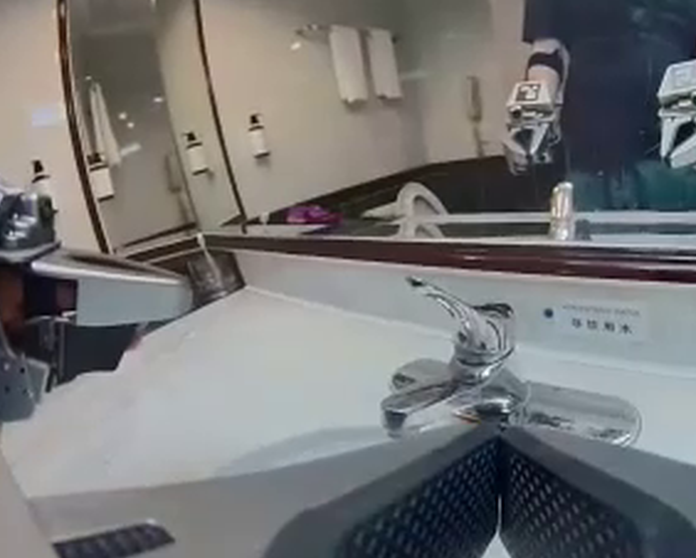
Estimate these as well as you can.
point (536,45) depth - 72.3cm
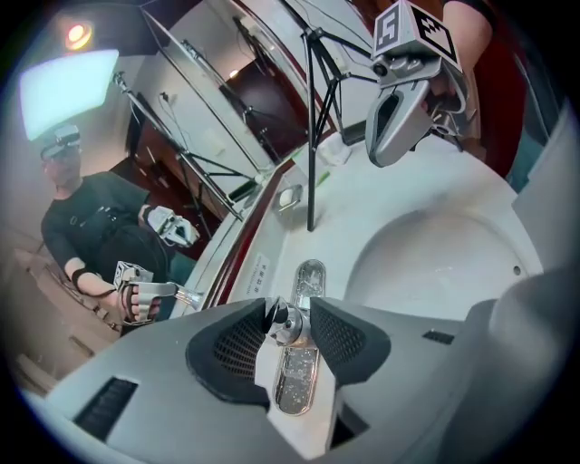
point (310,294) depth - 23.3cm
